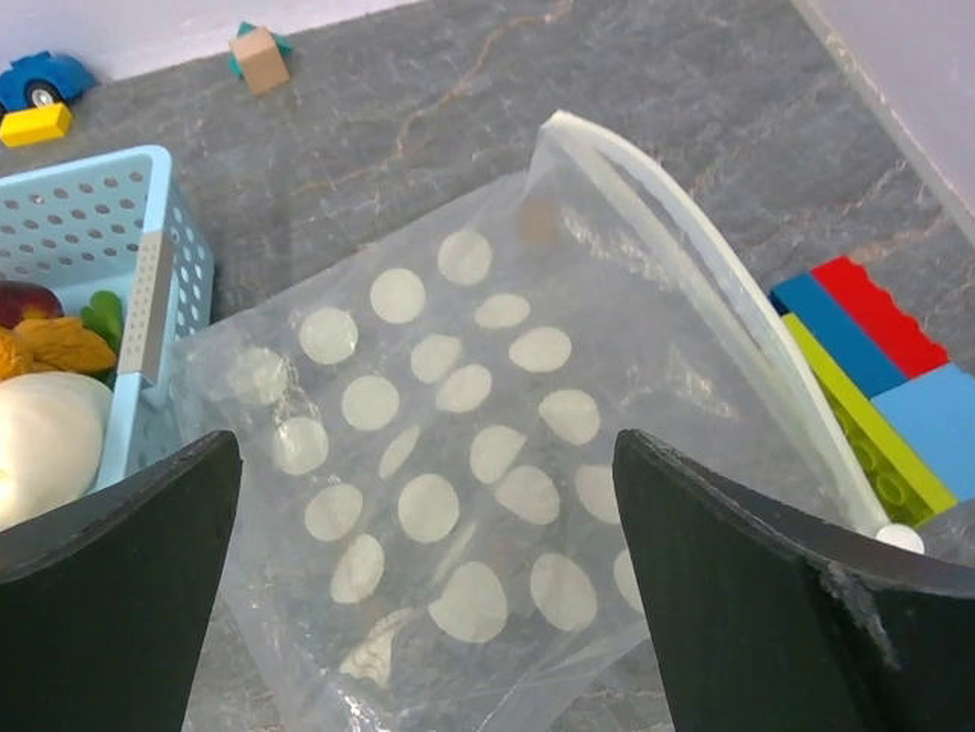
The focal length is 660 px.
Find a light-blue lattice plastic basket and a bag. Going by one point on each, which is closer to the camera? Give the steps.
Light-blue lattice plastic basket: pixel (78, 227), depth ~ 38.1 cm
Bag: pixel (555, 319), depth ~ 34.5 cm
Compare the depths: 34.5 < 38.1
Answer: bag
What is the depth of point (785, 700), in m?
0.078
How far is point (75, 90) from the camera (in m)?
0.529
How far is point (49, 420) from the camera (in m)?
0.242
